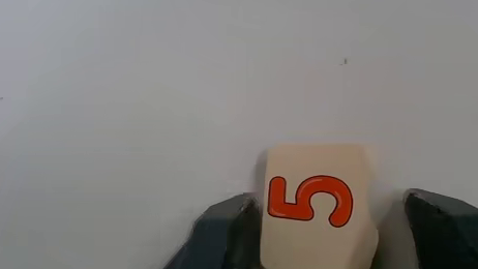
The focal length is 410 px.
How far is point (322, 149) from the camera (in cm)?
11.0
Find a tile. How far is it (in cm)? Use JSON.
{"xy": [319, 233], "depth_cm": 9.7}
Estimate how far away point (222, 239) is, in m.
0.072
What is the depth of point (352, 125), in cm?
11.4
